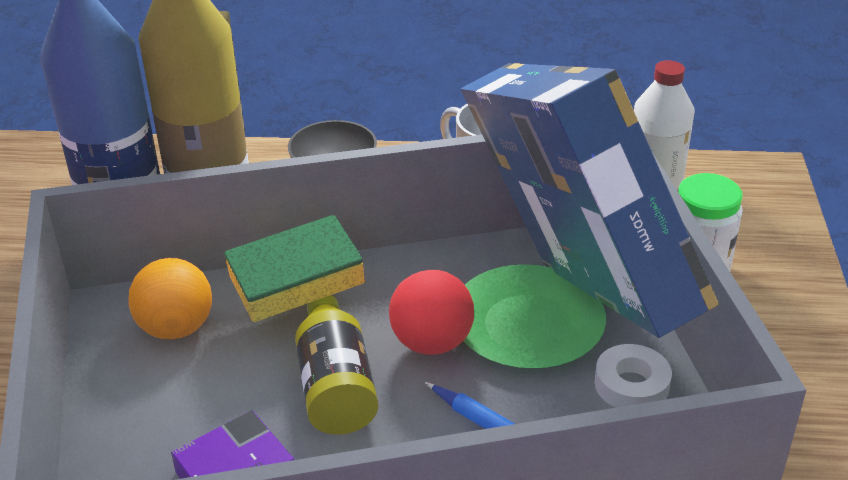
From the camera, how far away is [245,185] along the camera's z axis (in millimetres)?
1110

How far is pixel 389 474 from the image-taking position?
0.82 meters

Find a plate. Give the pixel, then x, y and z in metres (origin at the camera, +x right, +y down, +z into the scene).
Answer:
[532, 317], at (0.105, 0.075, 1.096)

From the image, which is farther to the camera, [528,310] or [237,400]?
[528,310]

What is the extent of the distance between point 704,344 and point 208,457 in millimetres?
446

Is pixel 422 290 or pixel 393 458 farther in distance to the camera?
pixel 422 290

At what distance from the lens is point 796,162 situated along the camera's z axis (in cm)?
131.0

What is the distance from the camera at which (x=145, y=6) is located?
3039mm

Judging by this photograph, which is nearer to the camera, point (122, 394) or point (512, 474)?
point (512, 474)

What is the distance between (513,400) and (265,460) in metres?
0.23

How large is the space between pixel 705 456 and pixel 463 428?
214 millimetres

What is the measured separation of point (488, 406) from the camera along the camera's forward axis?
101.1cm

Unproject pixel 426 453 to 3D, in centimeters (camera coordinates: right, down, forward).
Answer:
(0.2, 15.5, 81.8)

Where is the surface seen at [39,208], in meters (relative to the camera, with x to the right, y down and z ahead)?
(-0.360, -0.029, 1.057)

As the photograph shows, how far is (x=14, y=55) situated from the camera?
2.84 meters

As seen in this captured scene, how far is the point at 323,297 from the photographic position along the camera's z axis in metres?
1.06

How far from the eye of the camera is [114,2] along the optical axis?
120.47 inches

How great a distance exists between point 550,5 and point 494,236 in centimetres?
192.9
